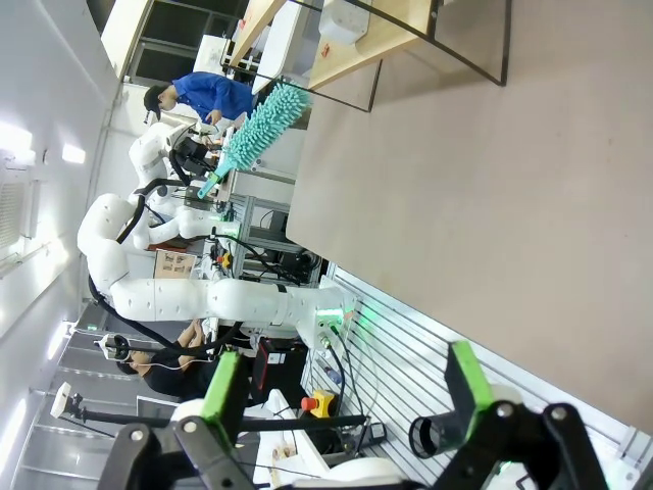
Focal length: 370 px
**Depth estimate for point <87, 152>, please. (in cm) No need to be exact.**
432

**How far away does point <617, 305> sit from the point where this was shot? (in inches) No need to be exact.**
12

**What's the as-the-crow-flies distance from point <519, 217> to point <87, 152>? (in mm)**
5532

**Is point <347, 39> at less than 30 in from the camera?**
Yes.

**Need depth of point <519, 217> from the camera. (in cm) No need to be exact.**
43

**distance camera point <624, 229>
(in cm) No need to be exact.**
30

